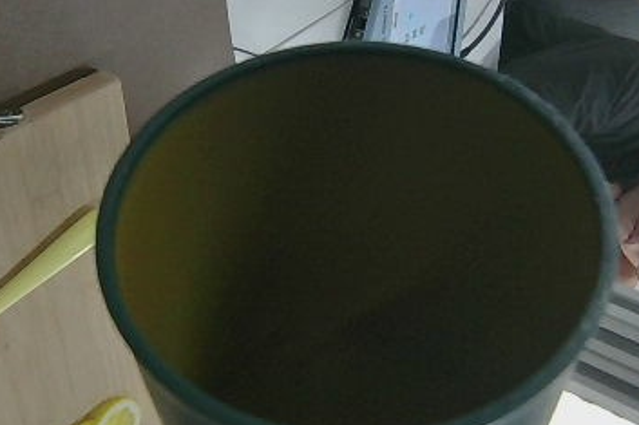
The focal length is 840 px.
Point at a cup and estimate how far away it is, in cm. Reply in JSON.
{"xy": [279, 290], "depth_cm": 18.2}
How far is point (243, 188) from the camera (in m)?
0.161
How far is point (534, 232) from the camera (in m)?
0.147
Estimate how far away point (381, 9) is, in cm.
88.4
